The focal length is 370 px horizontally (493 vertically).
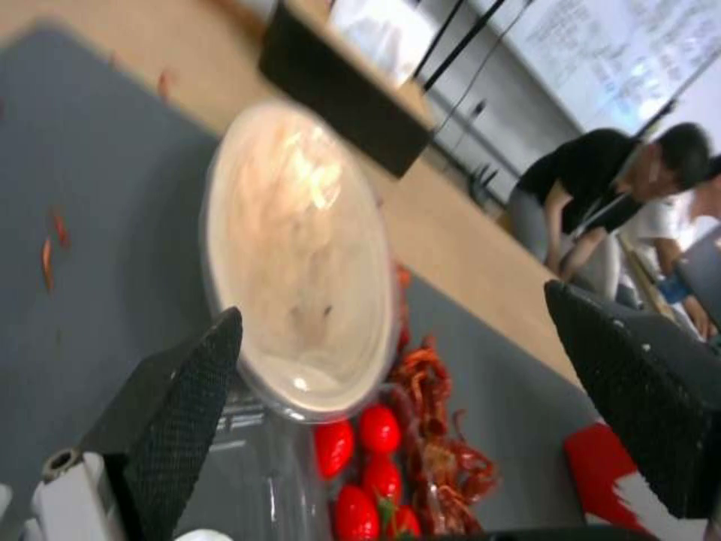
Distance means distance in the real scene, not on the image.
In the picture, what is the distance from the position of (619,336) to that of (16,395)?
254 mm

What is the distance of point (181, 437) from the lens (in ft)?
0.274

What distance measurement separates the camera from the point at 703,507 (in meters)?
0.070

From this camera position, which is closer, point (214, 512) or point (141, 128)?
point (214, 512)

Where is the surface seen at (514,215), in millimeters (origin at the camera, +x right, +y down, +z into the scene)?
(786, -225, 1839)

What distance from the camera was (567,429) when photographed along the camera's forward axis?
1.691 ft

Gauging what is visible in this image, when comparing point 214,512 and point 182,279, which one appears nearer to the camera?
point 214,512

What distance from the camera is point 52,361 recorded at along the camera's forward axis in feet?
0.639

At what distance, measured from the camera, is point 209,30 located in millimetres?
412

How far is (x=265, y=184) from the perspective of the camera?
0.284m

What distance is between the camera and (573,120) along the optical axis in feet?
8.314

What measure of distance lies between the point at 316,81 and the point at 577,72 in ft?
7.953

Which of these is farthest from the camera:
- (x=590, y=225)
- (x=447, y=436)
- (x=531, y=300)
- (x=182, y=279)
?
(x=590, y=225)

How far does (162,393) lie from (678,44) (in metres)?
2.941

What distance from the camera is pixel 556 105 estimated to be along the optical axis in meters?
2.509

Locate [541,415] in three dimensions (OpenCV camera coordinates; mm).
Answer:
(243, 141, 483)

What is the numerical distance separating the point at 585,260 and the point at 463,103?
1.267 meters
